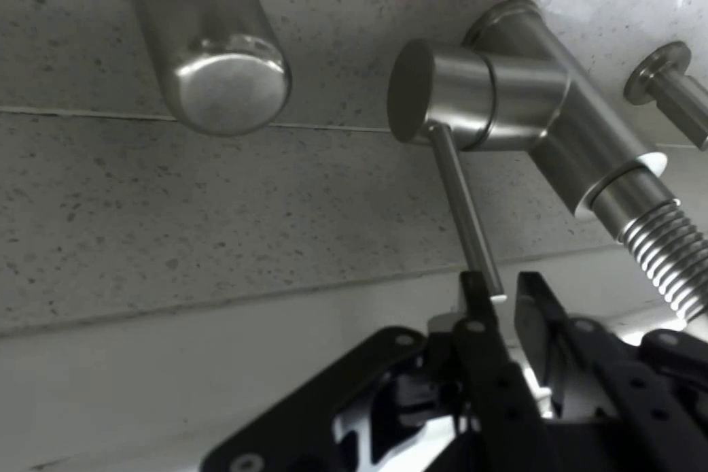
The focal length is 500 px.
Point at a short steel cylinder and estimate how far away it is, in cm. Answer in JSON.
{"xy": [232, 89], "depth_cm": 15.9}
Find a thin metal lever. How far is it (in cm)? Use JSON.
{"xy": [463, 203], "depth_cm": 18.6}
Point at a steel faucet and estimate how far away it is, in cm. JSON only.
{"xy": [582, 149], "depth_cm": 22.6}
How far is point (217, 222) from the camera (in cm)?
20.9
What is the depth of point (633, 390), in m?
0.094
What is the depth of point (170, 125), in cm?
23.2
